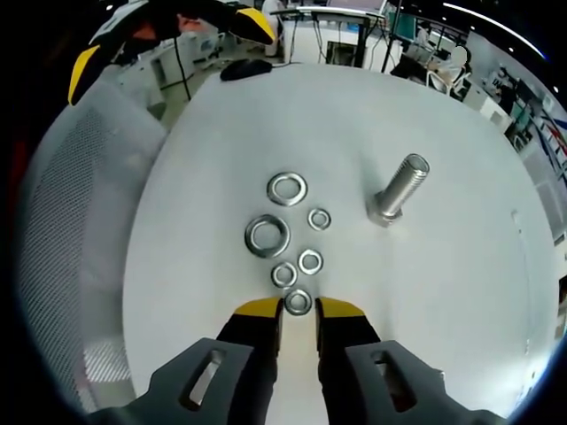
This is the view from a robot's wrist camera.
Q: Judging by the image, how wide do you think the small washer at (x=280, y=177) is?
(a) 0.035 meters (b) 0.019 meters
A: a
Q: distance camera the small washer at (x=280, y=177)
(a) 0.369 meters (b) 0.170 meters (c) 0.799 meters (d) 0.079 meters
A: b
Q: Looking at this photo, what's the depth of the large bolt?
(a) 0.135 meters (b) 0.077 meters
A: a
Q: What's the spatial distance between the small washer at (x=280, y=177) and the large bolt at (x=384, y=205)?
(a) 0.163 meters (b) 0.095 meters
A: b
